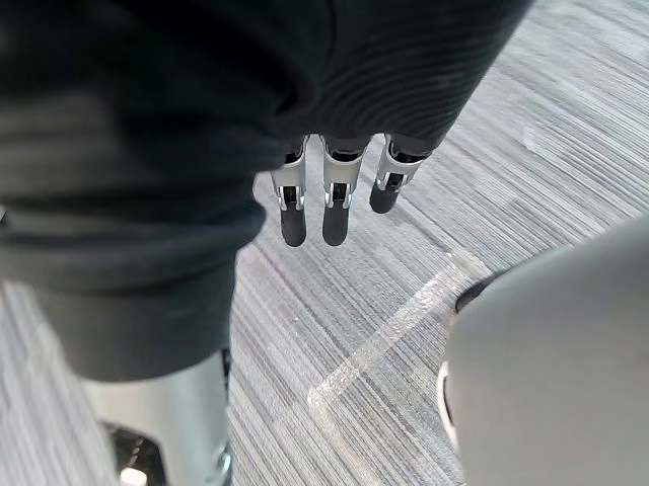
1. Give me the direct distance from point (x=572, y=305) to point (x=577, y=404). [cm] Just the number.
4.1
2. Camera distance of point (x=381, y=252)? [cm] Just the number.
54.9
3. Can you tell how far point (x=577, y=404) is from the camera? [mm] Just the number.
125
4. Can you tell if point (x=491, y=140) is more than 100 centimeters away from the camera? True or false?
False.
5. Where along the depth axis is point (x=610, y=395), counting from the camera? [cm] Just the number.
11.9
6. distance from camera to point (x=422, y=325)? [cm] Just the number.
50.4
